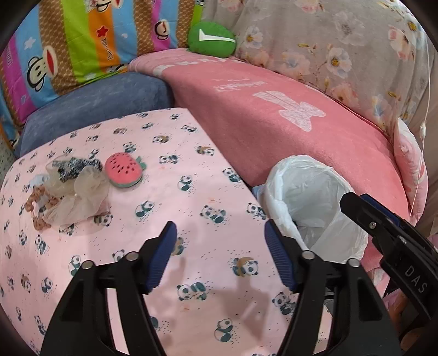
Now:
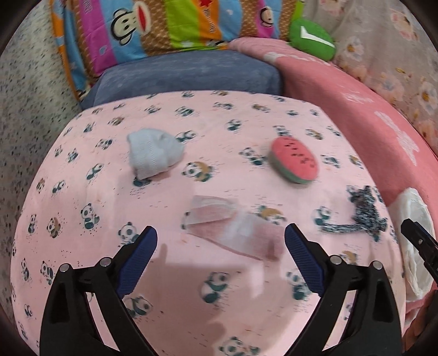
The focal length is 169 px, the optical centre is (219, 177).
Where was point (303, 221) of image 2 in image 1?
[126, 216]
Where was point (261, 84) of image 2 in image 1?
[148, 100]
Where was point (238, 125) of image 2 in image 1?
[97, 153]
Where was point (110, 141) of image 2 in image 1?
[29, 185]
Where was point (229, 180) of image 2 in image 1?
hidden
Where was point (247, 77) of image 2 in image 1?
[133, 98]
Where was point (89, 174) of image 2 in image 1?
[20, 211]
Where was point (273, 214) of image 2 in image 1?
[104, 214]
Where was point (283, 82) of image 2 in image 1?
[171, 91]
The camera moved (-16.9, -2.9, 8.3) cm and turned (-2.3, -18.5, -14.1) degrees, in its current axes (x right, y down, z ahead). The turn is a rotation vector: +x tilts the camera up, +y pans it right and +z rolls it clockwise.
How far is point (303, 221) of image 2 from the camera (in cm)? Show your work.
Same point in image 1: (126, 216)
Lens distortion: too large to triangulate
Estimated depth ≈ 17.3 cm
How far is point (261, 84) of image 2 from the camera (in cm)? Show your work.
Same point in image 1: (148, 100)
Lens distortion: too large to triangulate
Estimated depth ≈ 58.1 cm
